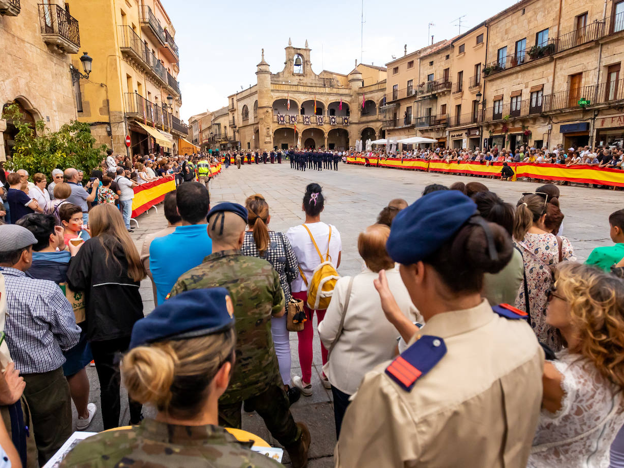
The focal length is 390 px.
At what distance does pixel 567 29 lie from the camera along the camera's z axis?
22.9m

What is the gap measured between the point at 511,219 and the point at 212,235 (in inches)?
81.9

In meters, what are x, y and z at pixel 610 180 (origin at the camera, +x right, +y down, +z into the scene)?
(11.17, -2.00, 14.81)

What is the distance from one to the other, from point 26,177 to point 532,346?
7.83 metres

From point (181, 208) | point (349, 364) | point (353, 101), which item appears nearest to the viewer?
point (349, 364)

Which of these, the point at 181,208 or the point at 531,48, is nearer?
the point at 181,208

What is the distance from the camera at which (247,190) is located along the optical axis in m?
16.3

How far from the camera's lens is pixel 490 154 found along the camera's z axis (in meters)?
22.4

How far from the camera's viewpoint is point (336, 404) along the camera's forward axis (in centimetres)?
224

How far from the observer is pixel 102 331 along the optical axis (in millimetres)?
2587

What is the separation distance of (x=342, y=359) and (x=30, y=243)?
75.4 inches

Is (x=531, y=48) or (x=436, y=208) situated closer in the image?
(x=436, y=208)

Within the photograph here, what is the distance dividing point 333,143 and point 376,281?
55.5 meters

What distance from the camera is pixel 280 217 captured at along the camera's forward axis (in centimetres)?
995

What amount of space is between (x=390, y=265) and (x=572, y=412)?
3.20 ft

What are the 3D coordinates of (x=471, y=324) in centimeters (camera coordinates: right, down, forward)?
(44, 25, 107)

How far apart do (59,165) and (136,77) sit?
13864 millimetres

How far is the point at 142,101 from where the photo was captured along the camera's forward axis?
20.3 meters

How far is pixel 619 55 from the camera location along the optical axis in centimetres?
2003

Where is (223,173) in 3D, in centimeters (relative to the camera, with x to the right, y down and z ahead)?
(-676, -460, 2914)

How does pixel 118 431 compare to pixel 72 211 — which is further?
pixel 72 211

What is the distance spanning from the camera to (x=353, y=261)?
6383mm

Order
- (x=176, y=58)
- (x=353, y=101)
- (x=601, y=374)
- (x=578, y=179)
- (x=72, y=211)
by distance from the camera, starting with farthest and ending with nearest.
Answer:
(x=353, y=101)
(x=176, y=58)
(x=578, y=179)
(x=72, y=211)
(x=601, y=374)
